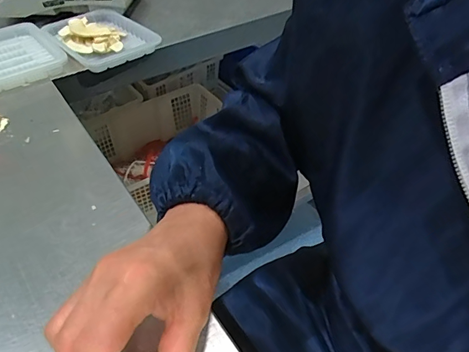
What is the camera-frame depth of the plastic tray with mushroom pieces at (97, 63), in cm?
64.8
